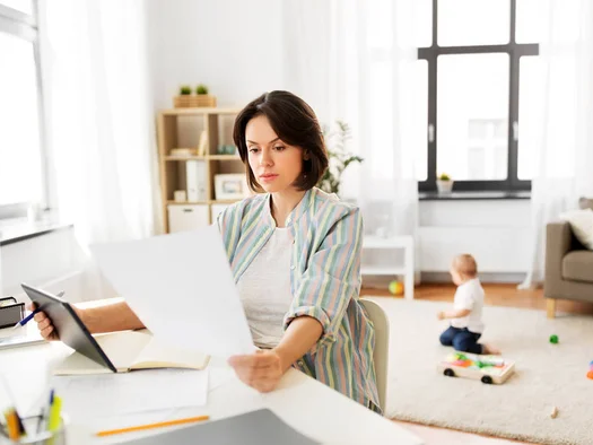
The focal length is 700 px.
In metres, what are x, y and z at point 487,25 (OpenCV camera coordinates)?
(1.41, -1.46, 5.14)

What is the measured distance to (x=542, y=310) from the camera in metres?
4.29

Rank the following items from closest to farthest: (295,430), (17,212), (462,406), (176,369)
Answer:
(295,430)
(176,369)
(462,406)
(17,212)

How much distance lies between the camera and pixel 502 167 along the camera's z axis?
528 centimetres

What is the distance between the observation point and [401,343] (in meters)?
3.60

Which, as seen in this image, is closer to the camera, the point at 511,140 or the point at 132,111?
the point at 132,111

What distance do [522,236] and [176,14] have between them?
2.97 metres

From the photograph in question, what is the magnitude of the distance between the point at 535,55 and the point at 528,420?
3.23m

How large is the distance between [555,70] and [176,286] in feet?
14.4

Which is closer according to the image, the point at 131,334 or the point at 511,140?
the point at 131,334

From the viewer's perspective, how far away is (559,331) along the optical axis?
377 centimetres

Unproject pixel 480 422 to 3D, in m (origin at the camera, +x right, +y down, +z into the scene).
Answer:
(0.68, 0.74, 2.55)

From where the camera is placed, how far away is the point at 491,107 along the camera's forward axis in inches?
206

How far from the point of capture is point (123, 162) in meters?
4.26

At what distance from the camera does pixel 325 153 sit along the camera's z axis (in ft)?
4.84

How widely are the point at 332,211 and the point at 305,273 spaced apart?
149mm

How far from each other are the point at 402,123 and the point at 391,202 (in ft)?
1.90

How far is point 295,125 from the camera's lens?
4.62ft

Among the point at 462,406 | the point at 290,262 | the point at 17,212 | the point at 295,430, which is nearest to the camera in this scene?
the point at 295,430

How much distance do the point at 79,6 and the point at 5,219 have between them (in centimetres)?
121

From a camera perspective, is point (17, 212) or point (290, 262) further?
point (17, 212)

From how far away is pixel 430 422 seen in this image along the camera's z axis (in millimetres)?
2584

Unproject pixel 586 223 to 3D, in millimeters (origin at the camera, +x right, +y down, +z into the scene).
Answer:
(1702, 3, 4060)
